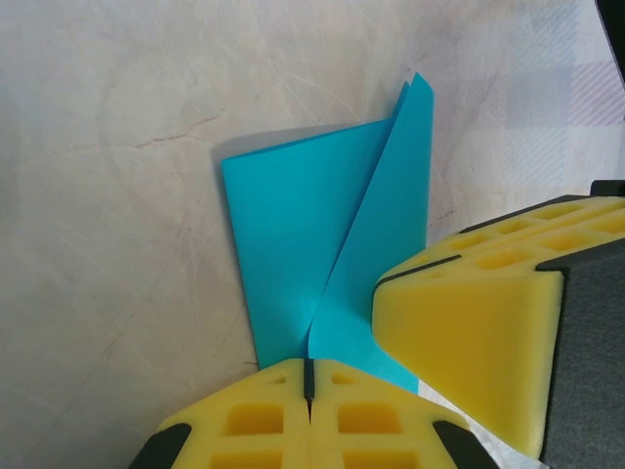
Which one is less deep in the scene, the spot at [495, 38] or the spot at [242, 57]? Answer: spot at [242, 57]
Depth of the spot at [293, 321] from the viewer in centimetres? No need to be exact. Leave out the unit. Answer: 9
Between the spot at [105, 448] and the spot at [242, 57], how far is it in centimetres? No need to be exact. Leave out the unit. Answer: 7
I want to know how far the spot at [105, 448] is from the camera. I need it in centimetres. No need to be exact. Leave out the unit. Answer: 6
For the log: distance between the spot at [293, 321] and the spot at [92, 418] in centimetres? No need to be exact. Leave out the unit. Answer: 4
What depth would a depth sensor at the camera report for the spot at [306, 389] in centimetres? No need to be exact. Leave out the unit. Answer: 7
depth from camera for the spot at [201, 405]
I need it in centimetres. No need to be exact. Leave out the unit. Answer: 7
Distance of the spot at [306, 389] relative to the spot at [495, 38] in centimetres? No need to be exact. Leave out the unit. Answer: 16
